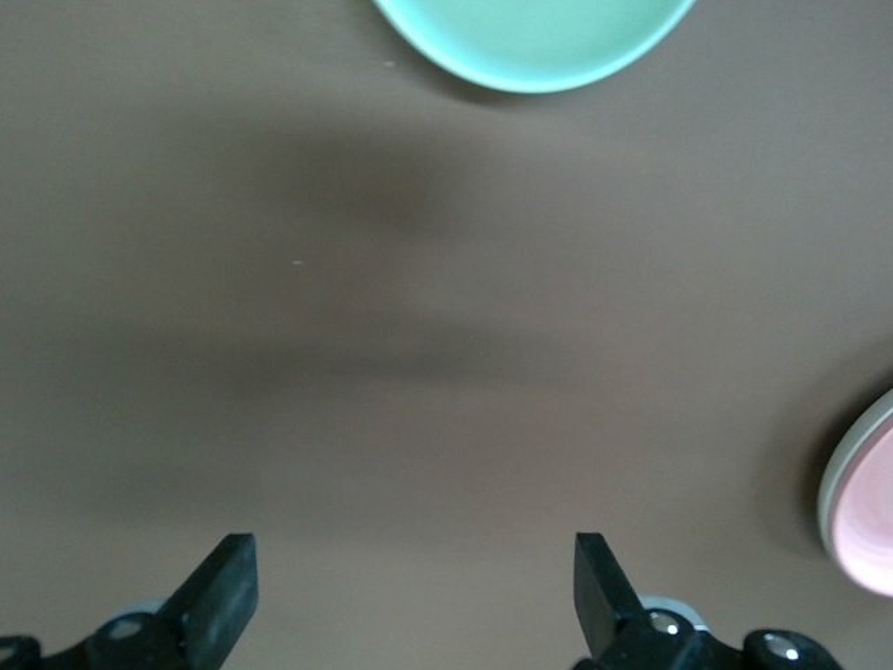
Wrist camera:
Prompt: Which way, and how far, should the hand shift sideways to be centered on the blue plate near (507,45)? In centimeters, please. Leave out the unit. Count right as positive.
Response: 3.4

Prompt: The blue plate near (507,45) — how far ahead of the fingertips along the approach axis? In centimeters, please. Leave out the unit.
Response: 8.4

